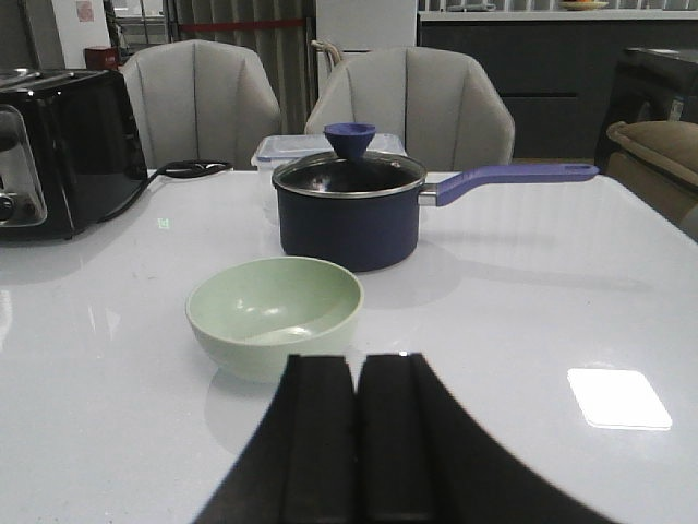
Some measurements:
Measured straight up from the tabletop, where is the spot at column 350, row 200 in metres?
Around 0.096 meters.

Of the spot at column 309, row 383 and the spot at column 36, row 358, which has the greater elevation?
The spot at column 309, row 383.

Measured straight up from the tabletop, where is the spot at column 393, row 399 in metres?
Around 0.204 meters.

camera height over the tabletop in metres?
Around 0.271 meters.

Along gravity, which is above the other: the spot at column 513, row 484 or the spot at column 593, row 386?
The spot at column 513, row 484.

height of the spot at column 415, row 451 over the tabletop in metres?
Around 0.205 meters.

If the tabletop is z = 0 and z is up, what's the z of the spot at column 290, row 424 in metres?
Around 0.207 meters.

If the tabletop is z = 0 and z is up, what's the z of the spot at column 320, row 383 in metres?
Around 0.206 meters.

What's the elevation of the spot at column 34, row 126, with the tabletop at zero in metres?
Around 0.158 meters.

